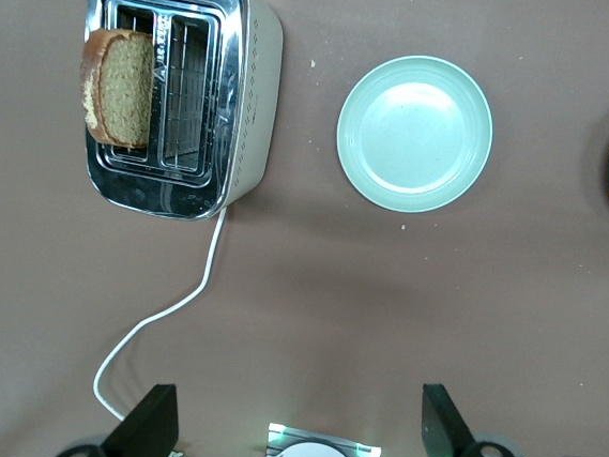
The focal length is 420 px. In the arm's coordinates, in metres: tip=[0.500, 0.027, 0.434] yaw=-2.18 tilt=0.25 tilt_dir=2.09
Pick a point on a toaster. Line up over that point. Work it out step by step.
Toaster: pixel (215, 33)
Going straight down, the gripper lands at: (353, 185)
Offset right in the image ≈ -0.116 m
Offset up in the image ≈ 0.170 m
Image right, in the arm's axes = (cos(yaw), sin(yaw)) = (cos(-2.18), sin(-2.18)) = (-0.572, -0.820)
Image up, in the arm's axes = (-sin(yaw), cos(yaw)) = (0.820, -0.572)
Move = offset right × image right + offset up × image up = -0.116 × (-0.572, -0.820) + 0.170 × (0.820, -0.572) = (0.206, -0.002) m
Goal = tip + move = (0.500, 0.027) + (0.206, -0.002) = (0.706, 0.025) m
Length of the move = √(0.206² + (-0.002)²) = 0.206 m
Lined up before moving (within 0.02 m)? 0.206 ≥ 0.02, so no
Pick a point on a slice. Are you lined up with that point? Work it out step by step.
Slice: pixel (116, 71)
Going straight down, the gripper lands at: (353, 185)
Offset right in the image ≈ -0.201 m
Offset up in the image ≈ 0.140 m
Image right, in the arm's axes = (cos(yaw), sin(yaw)) = (cos(-2.18), sin(-2.18)) = (-0.572, -0.820)
Image up, in the arm's axes = (-sin(yaw), cos(yaw)) = (0.820, -0.572)
Move = offset right × image right + offset up × image up = -0.201 × (-0.572, -0.820) + 0.140 × (0.820, -0.572) = (0.230, 0.085) m
Goal = tip + move = (0.500, 0.027) + (0.230, 0.085) = (0.730, 0.112) m
Length of the move = √(0.230² + 0.085²) = 0.245 m
Lined up (within 0.02 m)? 0.245 ≥ 0.02, so no
